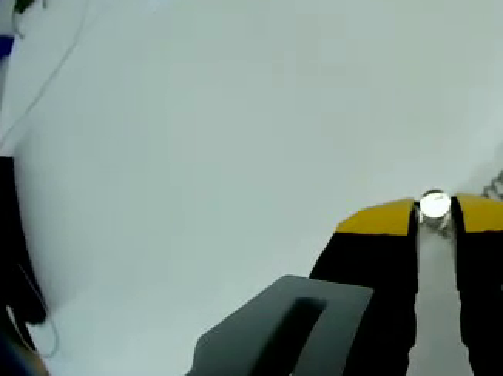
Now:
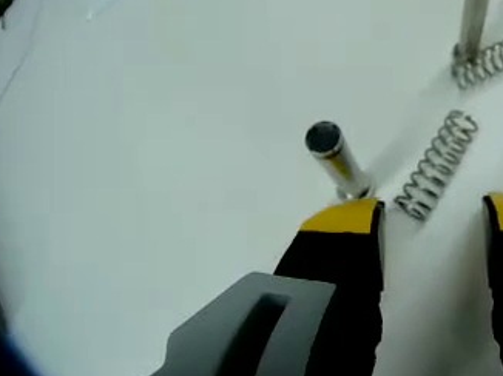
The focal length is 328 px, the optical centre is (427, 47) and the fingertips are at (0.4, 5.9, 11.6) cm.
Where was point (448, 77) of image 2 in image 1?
out of view
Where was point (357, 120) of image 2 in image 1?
[428, 152]
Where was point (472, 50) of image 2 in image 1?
out of view
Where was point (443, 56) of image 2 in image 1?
out of view
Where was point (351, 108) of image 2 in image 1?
[421, 140]
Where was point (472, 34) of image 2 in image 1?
out of view
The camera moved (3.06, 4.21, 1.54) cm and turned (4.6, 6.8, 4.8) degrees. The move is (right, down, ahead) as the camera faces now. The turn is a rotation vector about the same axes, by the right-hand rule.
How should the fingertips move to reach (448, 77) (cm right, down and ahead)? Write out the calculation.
Same point in image 1: out of view, so can't triangulate
Depth by eye: about 17.5 cm
Right of the camera = (x - centre x) * depth / focal length = (448 - 427) * 17.5 / 328 = 1.1 cm
Down from the camera = (y - centre y) * depth / focal length = (77 - 47) * 17.5 / 328 = 1.6 cm
From the fingertips = (right, down, depth) - fingertips = (1.1, 1.6, 17.5) - (0.4, 5.9, 11.6) = (0.7, -4.3, 5.9) cm
Would the fingertips close on that exact spot? no
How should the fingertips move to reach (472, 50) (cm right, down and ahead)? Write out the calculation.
Same point in image 1: out of view, so can't triangulate
Depth by eye: about 17.5 cm
Right of the camera = (x - centre x) * depth / focal length = (472 - 427) * 17.5 / 328 = 2.4 cm
Down from the camera = (y - centre y) * depth / focal length = (50 - 47) * 17.5 / 328 = 0.2 cm
From the fingertips = (right, down, depth) - fingertips = (2.4, 0.2, 17.5) - (0.4, 5.9, 11.6) = (2.0, -5.7, 5.9) cm
Would the fingertips close on that exact spot? no
